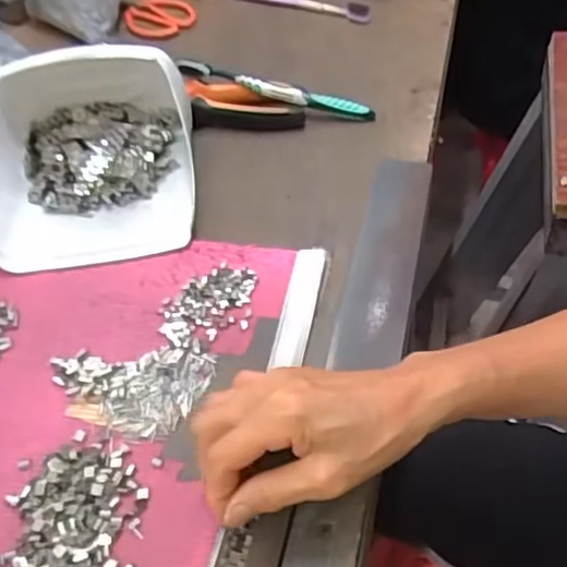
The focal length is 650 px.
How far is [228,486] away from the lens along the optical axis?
33.4cm

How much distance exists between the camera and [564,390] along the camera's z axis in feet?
1.16

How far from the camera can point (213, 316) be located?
1.512 ft

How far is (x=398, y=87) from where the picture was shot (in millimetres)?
630

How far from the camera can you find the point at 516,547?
1.709 ft

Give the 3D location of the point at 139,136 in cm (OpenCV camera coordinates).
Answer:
(-11.7, -12.1, 57.2)

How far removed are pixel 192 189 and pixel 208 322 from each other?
14.3 centimetres

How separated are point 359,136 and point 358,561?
371mm

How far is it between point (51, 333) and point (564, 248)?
1.483 ft

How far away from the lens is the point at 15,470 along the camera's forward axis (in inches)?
16.05

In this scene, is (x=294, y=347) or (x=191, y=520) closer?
(x=191, y=520)

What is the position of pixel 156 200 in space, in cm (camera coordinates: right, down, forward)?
(-9.9, -6.6, 54.6)

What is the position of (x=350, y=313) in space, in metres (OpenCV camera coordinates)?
(0.049, 0.022, 0.459)

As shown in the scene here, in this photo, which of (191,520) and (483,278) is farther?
(483,278)

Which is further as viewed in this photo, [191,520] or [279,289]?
[279,289]

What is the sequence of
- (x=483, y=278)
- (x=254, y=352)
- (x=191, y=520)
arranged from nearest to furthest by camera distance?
(x=191, y=520)
(x=254, y=352)
(x=483, y=278)

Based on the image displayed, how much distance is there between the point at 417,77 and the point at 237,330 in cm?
34.2

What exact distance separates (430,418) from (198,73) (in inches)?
16.67

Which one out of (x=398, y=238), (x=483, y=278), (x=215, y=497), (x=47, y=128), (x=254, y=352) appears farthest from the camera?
(x=483, y=278)

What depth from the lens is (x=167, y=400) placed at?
42.3 cm

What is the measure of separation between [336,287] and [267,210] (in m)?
0.10

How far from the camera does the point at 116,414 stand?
422 millimetres

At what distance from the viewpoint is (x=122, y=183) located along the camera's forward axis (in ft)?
1.80
